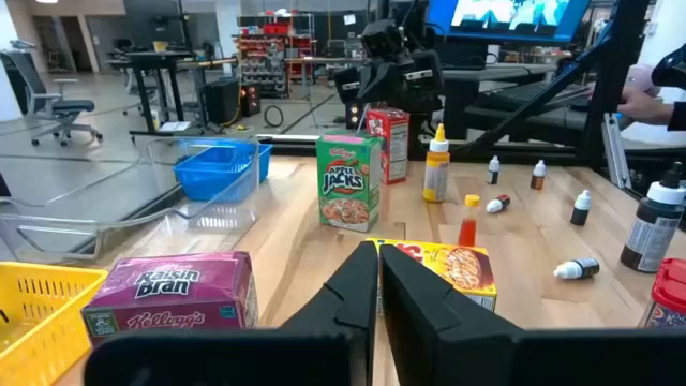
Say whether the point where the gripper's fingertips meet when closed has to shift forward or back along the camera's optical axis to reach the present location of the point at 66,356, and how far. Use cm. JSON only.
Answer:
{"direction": "forward", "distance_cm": 16.3}

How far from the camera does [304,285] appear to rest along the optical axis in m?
0.395

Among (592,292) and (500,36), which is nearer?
(592,292)

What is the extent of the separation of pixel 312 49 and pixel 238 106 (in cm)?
104.2

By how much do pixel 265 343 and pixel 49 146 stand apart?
3.760 m

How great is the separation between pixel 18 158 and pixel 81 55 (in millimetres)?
1824

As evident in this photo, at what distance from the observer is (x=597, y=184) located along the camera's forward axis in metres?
0.603

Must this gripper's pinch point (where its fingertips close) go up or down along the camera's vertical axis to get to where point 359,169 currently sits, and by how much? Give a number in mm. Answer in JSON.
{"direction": "up", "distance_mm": 54}

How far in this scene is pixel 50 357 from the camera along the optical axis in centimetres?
26.0

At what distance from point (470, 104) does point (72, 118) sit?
3.877 meters

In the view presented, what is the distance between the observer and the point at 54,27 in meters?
3.763

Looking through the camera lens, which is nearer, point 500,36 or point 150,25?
point 500,36

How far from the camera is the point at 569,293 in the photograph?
0.376 meters

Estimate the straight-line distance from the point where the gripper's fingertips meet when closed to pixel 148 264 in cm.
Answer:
15.0

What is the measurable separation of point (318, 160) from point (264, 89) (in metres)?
3.820

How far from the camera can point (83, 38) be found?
149.55 inches

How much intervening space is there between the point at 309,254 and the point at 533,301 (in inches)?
10.30

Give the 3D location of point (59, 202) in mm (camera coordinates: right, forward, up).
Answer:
(-1663, 1992, -33)

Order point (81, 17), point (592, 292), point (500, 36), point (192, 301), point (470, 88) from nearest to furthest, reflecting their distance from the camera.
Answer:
point (192, 301) < point (592, 292) < point (500, 36) < point (470, 88) < point (81, 17)

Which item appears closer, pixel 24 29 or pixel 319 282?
pixel 319 282

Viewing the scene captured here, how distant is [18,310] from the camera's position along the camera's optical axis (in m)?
0.339

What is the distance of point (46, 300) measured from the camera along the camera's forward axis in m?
0.331

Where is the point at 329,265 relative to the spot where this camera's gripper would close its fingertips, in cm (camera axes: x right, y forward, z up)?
(-3.0, 31.7, -6.5)

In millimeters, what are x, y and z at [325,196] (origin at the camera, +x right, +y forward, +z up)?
(-30, 497, 0)

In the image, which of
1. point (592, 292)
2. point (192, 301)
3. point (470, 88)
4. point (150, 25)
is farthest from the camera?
point (150, 25)

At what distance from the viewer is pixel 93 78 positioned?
13.634 ft

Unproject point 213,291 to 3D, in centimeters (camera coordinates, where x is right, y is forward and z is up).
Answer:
(-6.8, 17.7, -4.8)
